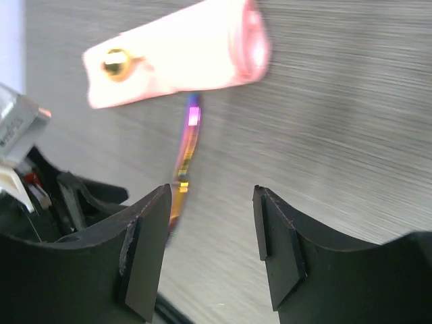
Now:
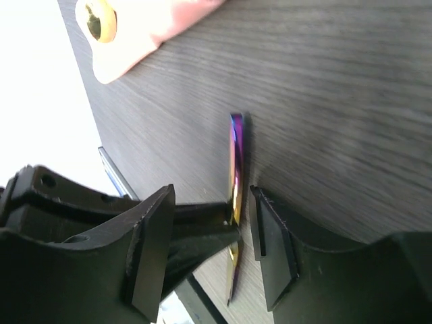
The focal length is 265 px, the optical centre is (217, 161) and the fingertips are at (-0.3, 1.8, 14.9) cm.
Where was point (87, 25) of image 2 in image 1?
[104, 64]
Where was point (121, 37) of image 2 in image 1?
[136, 79]
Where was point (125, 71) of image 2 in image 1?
[128, 102]
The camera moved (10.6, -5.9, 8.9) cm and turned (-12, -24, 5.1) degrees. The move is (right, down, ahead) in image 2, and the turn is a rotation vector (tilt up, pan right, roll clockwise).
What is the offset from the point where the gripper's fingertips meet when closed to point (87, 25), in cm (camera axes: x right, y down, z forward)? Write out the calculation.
Match in image 1: (104, 64)
Lens distortion: small
With the camera's turn undone = (104, 64) rotated by (12, 24, -5.1) degrees = (206, 13)
Disparity in x = 206 - 87 = 119 px
Pixels from centre = 206 - 217 = -11 px
Depth = (focal length · move right - pixels from centre · move ahead) / disparity = (265 · 10.6 - (-11) · 8.9) / 119 = (2809 - (-97.9)) / 119 = 2906.9 / 119 = 24.4 cm
Right of the camera ≈ -12.1 cm
Down from the camera ≈ -12.7 cm
From the fingertips = (right, down, depth) - fingertips = (-12.1, -12.7, 24.4) - (-0.3, 1.8, 14.9) = (-11.8, -14.5, 9.5) cm
Is that point where the fingertips would close? no
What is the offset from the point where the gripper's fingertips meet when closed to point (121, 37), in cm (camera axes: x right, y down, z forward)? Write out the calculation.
Match in image 1: (136, 79)
Lens distortion: small
With the camera's turn undone = (136, 79) rotated by (12, 24, -5.1) degrees = (238, 21)
Disparity in x = 238 - 121 = 117 px
Pixels from centre = 238 - 217 = 21 px
Depth = (focal length · move right - pixels from centre · move ahead) / disparity = (265 · 10.6 - 21 · 8.9) / 117 = (2809 - 186.9) / 117 = 2622.1 / 117 = 22.4 cm
Right of the camera = (x - centre x) · depth / focal length = (121 - 217) · 22.4 / 265 = -8.1 cm
Down from the camera = (y - centre y) · depth / focal length = (37 - 161) · 22.4 / 265 = -10.5 cm
From the fingertips = (right, down, depth) - fingertips = (-8.1, -10.5, 22.4) - (-0.3, 1.8, 14.9) = (-7.8, -12.3, 7.5) cm
Is that point where the fingertips would close? no
